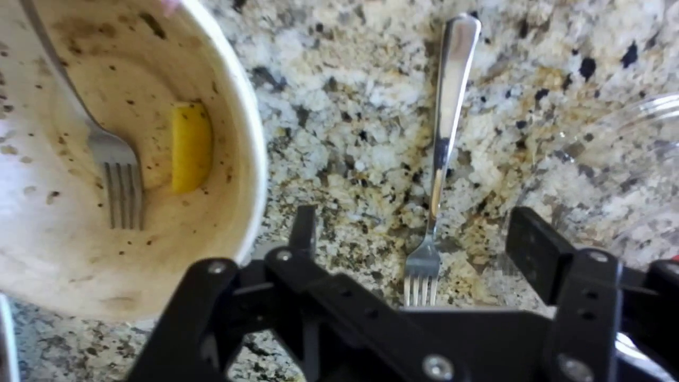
the lemon wedge width, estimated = 24 millimeters
the lemon wedge z-depth = 228 millimeters
